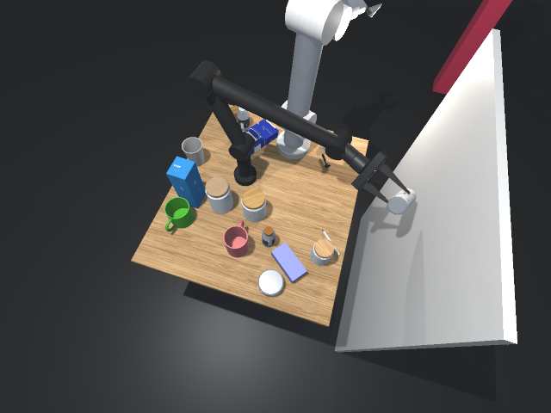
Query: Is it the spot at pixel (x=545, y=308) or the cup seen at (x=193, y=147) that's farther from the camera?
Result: Farther: the spot at pixel (x=545, y=308)
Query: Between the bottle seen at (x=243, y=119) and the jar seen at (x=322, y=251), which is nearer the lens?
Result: The jar is closer to the camera.
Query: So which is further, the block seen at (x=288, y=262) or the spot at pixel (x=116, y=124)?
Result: Looks like the spot at pixel (x=116, y=124).
